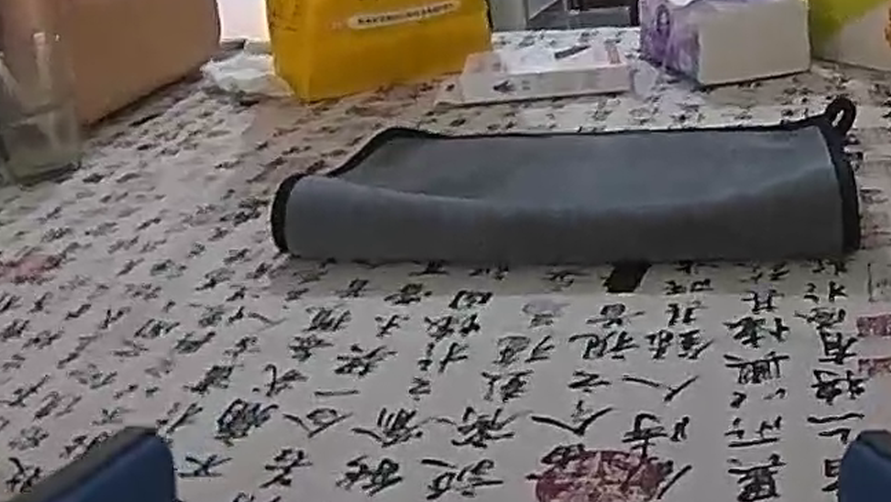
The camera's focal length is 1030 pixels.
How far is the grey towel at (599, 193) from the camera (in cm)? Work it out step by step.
True span ≈ 29.1 cm
Edges: (273, 217), (852, 175)
Span in pixels = sqrt((852 - 273)^2 + (217 - 175)^2) = 581 px
Depth = focal length * true span / span in pixels = 1030 * 29.1 / 581 = 51.6 cm
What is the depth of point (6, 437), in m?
0.382
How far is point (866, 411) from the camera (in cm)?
34.6
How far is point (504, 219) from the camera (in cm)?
50.2
